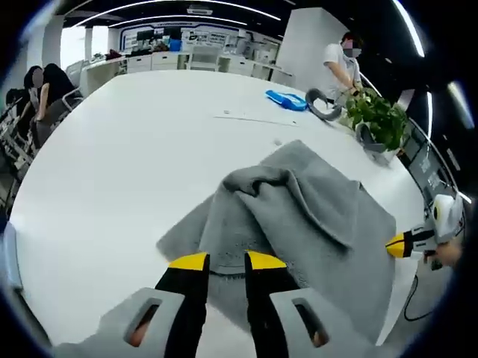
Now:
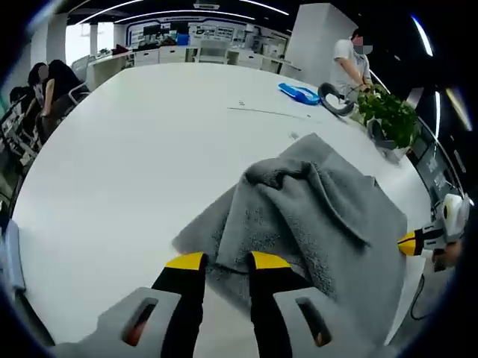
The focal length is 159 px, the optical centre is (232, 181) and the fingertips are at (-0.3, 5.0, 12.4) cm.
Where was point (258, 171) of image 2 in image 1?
[235, 180]
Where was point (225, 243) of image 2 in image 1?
[204, 248]
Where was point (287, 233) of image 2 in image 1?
[262, 238]
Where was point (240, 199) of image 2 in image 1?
[218, 206]
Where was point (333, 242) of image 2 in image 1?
[312, 246]
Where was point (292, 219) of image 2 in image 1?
[268, 225]
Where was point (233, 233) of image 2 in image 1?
[211, 238]
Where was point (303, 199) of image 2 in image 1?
[281, 205]
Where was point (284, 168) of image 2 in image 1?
[262, 176]
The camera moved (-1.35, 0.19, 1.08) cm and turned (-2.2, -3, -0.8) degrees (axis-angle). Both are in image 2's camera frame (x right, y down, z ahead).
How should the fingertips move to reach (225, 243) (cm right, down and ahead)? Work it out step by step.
In image 1: (204, 248)
Lens distortion: too large to triangulate
Depth by eye ≈ 12.5 cm
Right of the camera ≈ -0.6 cm
Down from the camera ≈ 5.2 cm
From the fingertips = (right, down, depth) - fingertips = (-0.6, 5.2, 12.5) - (-0.3, 5.0, 12.4) = (-0.3, 0.2, 0.1) cm
Is that point where the fingertips would close? yes
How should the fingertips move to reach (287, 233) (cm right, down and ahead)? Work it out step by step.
In image 1: (262, 238)
Lens distortion: too large to triangulate
Depth by eye ≈ 13.8 cm
Right of the camera ≈ 5.1 cm
Down from the camera ≈ 4.9 cm
From the fingertips = (right, down, depth) - fingertips = (5.1, 4.9, 13.8) - (-0.3, 5.0, 12.4) = (5.4, -0.1, 1.4) cm
Is that point where the fingertips would close? no
